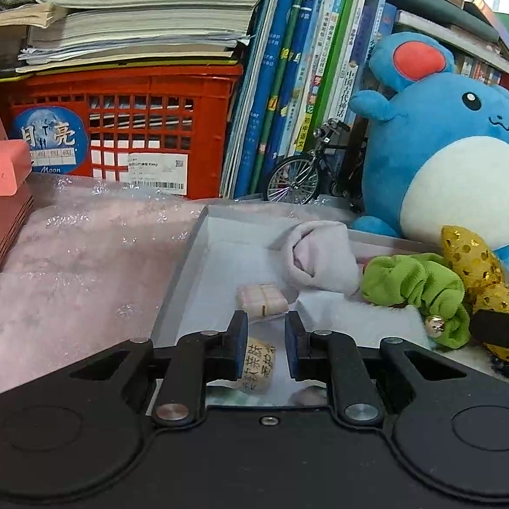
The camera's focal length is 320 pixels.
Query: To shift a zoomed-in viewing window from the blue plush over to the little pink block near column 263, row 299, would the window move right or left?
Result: left
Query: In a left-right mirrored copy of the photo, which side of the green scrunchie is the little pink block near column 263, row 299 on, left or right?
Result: right
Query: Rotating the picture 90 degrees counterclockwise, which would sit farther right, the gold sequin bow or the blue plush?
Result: the gold sequin bow
